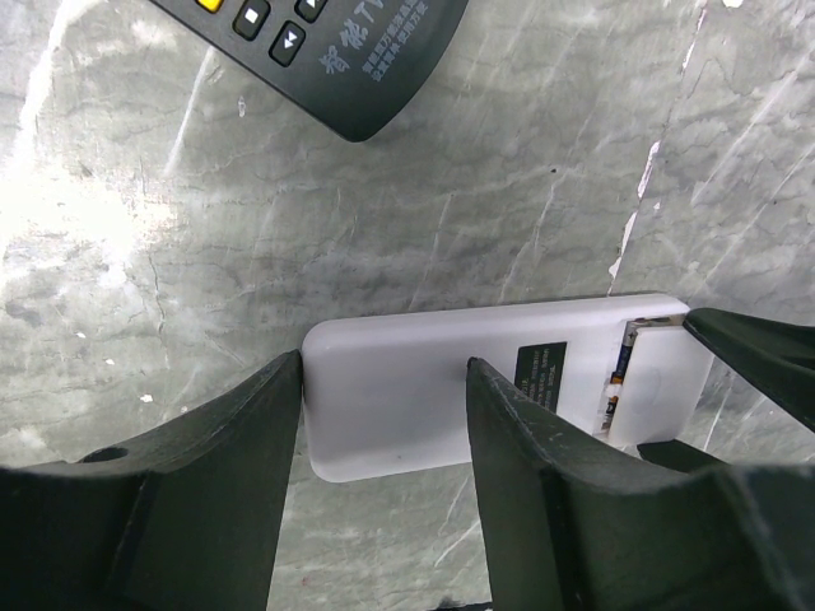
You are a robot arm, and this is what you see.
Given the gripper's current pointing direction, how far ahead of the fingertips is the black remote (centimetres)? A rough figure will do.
about 2 cm
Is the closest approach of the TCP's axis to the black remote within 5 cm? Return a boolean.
false
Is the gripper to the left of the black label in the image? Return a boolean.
true
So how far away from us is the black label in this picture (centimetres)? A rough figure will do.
about 16 cm
